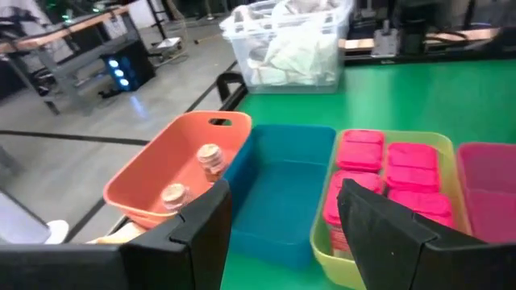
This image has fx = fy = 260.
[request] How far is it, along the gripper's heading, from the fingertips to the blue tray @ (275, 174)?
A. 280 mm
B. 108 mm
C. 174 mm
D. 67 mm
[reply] A
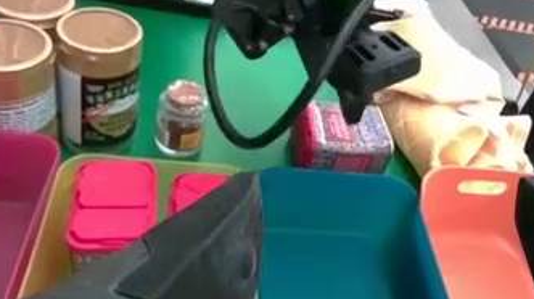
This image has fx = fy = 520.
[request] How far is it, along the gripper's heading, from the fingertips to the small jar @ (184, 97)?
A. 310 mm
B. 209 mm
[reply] A
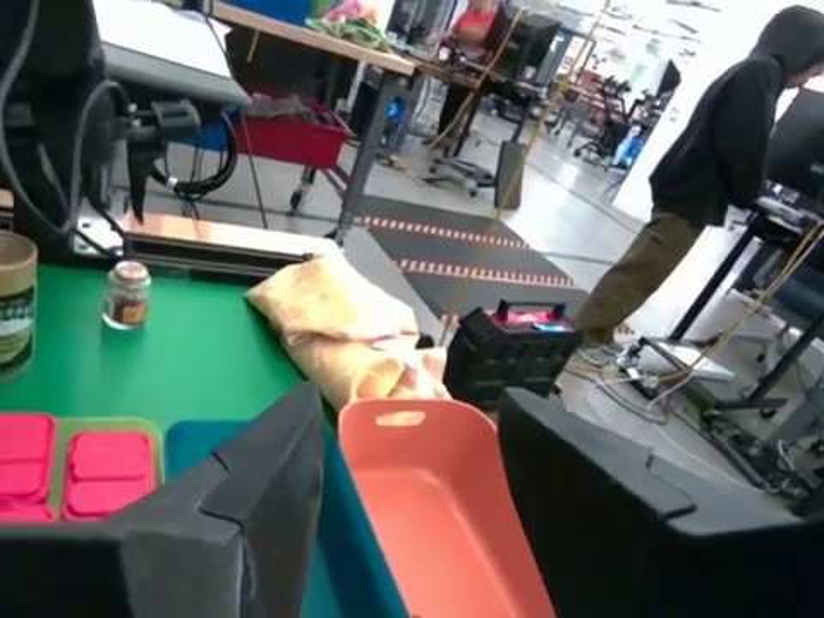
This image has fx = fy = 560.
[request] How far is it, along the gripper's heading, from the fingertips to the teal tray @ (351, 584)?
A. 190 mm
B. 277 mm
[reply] A
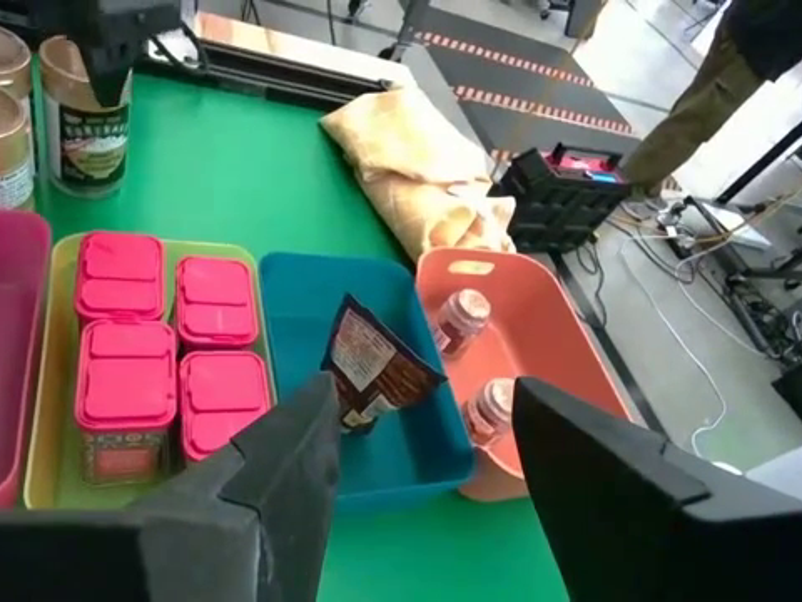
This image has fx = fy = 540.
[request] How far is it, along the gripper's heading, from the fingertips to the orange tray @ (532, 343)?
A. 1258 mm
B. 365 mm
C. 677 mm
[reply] B
